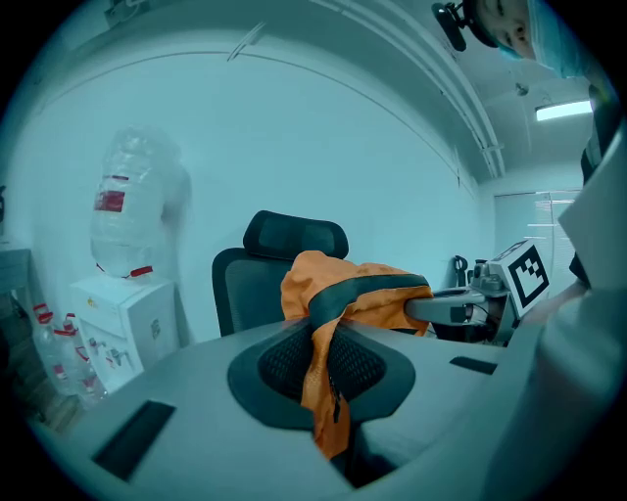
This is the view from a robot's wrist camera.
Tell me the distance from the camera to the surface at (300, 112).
62.2 cm.
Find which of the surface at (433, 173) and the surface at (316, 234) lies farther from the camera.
The surface at (433, 173).
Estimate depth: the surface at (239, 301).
44.4 cm.
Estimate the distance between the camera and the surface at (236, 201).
55.2 cm.
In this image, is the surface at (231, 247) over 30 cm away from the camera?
Yep.
